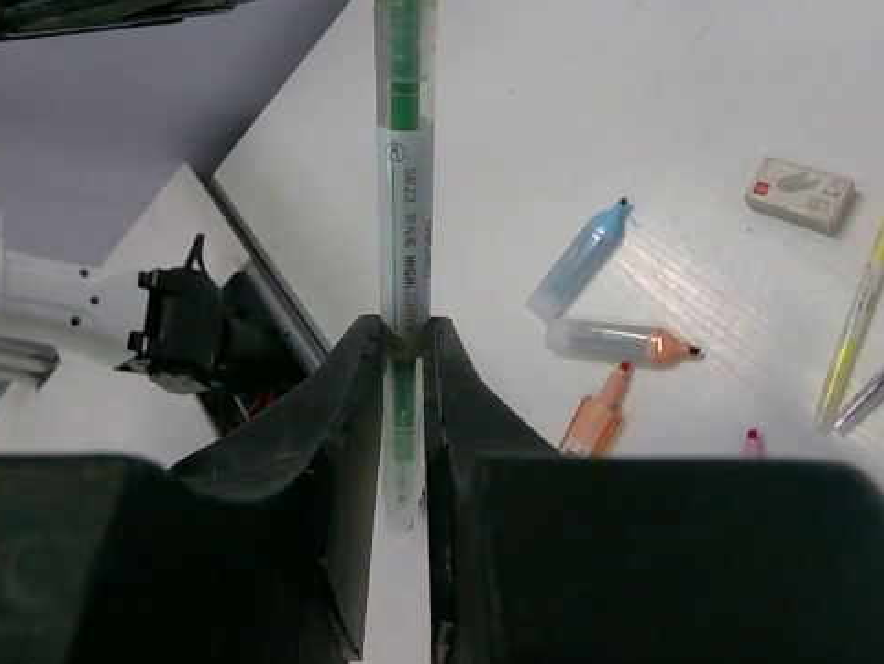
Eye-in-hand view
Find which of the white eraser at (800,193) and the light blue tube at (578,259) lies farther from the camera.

the light blue tube

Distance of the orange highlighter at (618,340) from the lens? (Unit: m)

0.466 m

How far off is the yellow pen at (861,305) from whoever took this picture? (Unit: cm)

40.5 cm

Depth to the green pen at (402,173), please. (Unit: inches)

4.9 in

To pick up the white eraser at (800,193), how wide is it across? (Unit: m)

0.035 m

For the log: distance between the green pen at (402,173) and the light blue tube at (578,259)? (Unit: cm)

39.8 cm

